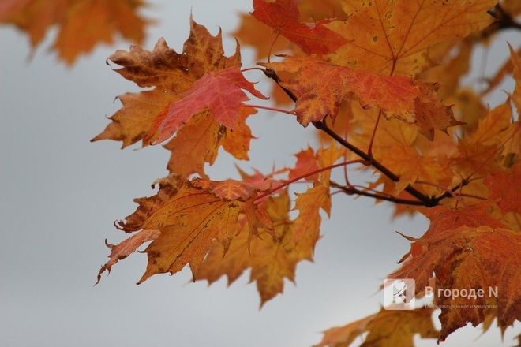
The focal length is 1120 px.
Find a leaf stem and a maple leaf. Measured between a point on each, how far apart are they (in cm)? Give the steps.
Leaf stem: at (307, 176), depth ≈ 84.6 cm
Maple leaf: at (369, 90), depth ≈ 77.5 cm
Offset across the image ≈ 7.1 cm
Depth offset = 84.6 − 77.5 = 7.1 cm
Total distance = √(offset across the image² + depth offset²) = √(7.1² + 7.1²) = 10.0 cm
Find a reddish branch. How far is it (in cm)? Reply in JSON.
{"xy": [373, 162], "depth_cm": 86.2}
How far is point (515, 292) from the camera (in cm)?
73.1
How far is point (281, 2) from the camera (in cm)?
78.5
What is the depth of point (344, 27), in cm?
81.9
